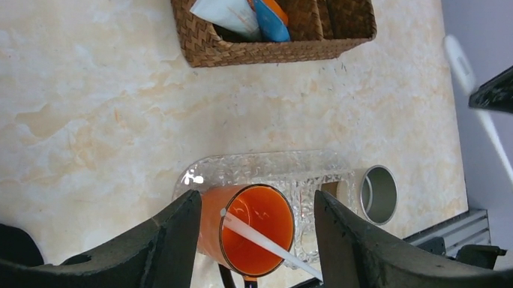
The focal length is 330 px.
The distance separating the orange mug seen at (254,202) from the fingertips is 226 millimetres.
The distance separating the slim white toothbrush seen at (457,60) from the fingertips is 266 millimetres.
